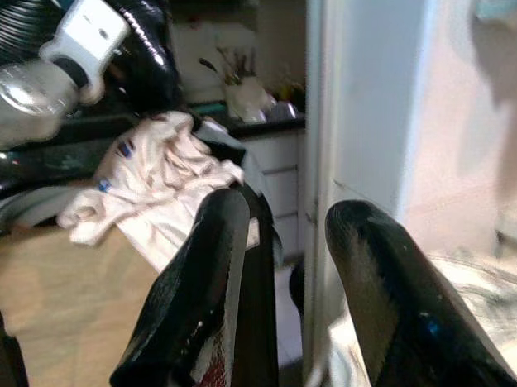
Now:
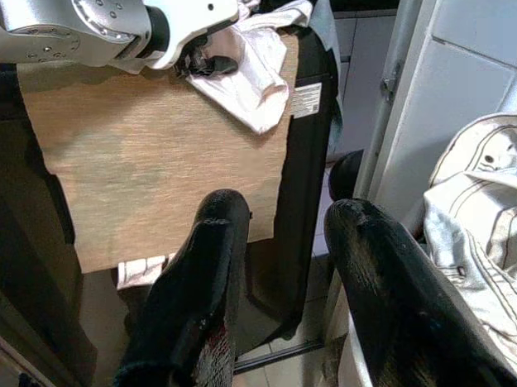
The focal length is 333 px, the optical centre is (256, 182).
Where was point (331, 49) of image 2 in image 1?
[262, 194]
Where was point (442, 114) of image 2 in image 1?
hidden
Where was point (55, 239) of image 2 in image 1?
out of view
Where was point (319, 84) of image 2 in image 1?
[257, 223]
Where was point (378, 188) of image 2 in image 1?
[323, 298]
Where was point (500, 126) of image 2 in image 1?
hidden
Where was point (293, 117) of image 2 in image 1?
hidden
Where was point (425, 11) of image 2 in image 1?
[325, 165]
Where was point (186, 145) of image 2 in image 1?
[141, 289]
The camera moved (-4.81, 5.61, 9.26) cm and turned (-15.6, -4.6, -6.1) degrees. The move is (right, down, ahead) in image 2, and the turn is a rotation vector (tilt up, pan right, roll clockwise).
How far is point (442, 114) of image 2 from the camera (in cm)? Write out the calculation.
In image 1: hidden, so can't triangulate
Estimated depth ≈ 42.6 cm
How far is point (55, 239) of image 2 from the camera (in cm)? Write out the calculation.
In image 1: out of view, so can't triangulate
Estimated depth ≈ 53.6 cm
